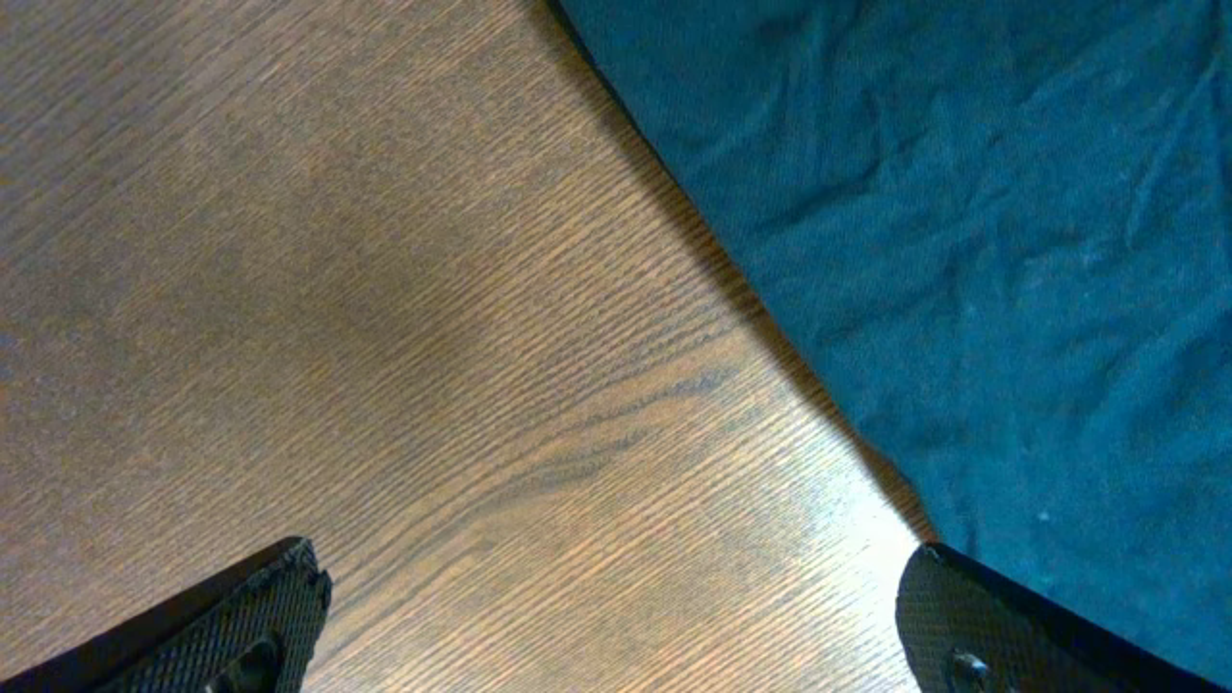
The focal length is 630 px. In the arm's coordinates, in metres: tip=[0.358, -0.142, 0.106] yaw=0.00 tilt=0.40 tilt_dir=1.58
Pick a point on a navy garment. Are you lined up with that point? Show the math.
Navy garment: at (948, 162)
Going straight down, the gripper lands at: (613, 437)
Gap right in the image ≈ 0.099 m
Gap up in the image ≈ 0.086 m
Image right, in the arm's axes = (cos(yaw), sin(yaw)) = (cos(0.00), sin(0.00)) = (1.000, 0.000)
Image up, in the arm's axes = (-sin(yaw), cos(yaw)) = (0.000, 1.000)
Move = gap right * image right + gap up * image up = 0.099 * (1.000, 0.000) + 0.086 * (0.000, 1.000) = (0.099, 0.086) m
Goal = tip + move = (0.358, -0.142) + (0.099, 0.086) = (0.457, -0.056) m
Distance to move = sqrt(0.099^2 + 0.086^2) = 0.131 m
Lined up (within 0.02 m)? 0.131 >= 0.02, so no
